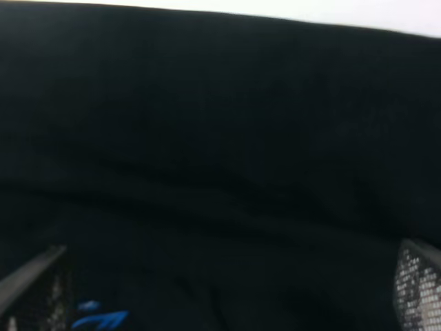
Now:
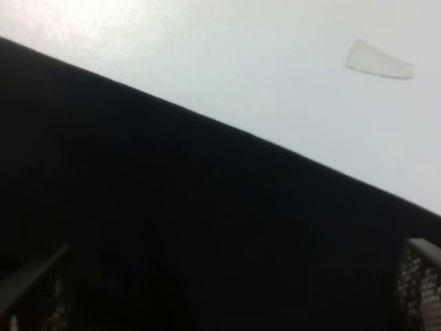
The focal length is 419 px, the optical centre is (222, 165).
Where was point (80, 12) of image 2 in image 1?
out of view
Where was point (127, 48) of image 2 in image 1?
out of view
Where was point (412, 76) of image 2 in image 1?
out of view
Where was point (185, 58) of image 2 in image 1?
out of view
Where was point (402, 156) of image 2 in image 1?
out of view
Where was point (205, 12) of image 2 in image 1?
out of view
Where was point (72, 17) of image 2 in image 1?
out of view
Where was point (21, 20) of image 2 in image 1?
out of view
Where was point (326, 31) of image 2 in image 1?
out of view
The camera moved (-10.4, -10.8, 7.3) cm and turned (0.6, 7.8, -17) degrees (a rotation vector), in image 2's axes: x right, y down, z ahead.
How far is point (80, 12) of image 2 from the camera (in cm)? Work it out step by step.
Same point in image 1: out of view, so can't triangulate
Depth by eye ~ 18.1 cm
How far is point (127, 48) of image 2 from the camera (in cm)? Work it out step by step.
Same point in image 1: out of view, so can't triangulate
Depth by eye ~ 18.1 cm
